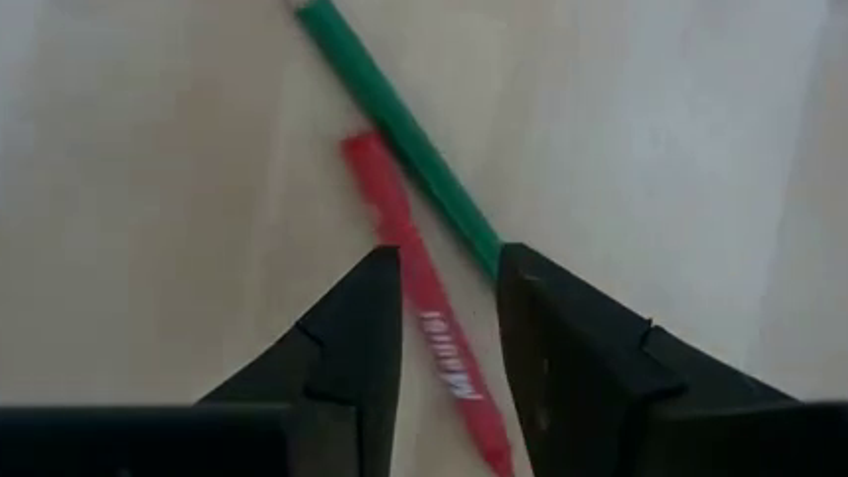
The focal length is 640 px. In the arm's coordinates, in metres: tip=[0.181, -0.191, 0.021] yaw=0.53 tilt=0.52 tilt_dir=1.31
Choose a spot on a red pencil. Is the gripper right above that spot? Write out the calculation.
Red pencil: at (428, 322)
Spot straight below the gripper: (376, 256)
Gap right in the picture ≈ 0.012 m
Gap up in the picture ≈ -0.017 m
Picture right, in the arm's axes = (cos(yaw), sin(yaw)) = (cos(0.53), sin(0.53)) = (0.863, 0.506)
Picture up, in the arm's axes = (-sin(yaw), cos(yaw)) = (-0.506, 0.863)
Move = gap right · picture right + gap up · picture up = 0.012 · (0.863, 0.506) + (-0.017) · (-0.506, 0.863) = (0.019, -0.009) m
New position = tip + move = (0.181, -0.191) + (0.019, -0.009) = (0.200, -0.200) m
Distance to move = √(0.019² + (-0.009)²) = 0.021 m
Lined up (within 0.02 m)? 0.021 ≥ 0.02, so no
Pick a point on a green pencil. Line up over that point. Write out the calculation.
Green pencil: at (381, 103)
Spot straight below the gripper: (376, 256)
Gap right in the picture ≈ -0.001 m
Gap up in the picture ≈ 0.033 m
Picture right, in the arm's axes = (cos(yaw), sin(yaw)) = (cos(0.53), sin(0.53)) = (0.863, 0.506)
Picture up, in the arm's axes = (-sin(yaw), cos(yaw)) = (-0.506, 0.863)
Move = gap right · picture right + gap up · picture up = -0.001 · (0.863, 0.506) + 0.033 · (-0.506, 0.863) = (-0.018, 0.028) m
New position = tip + move = (0.181, -0.191) + (-0.018, 0.028) = (0.163, -0.163) m
Distance to move = √((-0.018)² + 0.028²) = 0.033 m
Already lined up (within 0.02 m)? 0.033 ≥ 0.02, so no
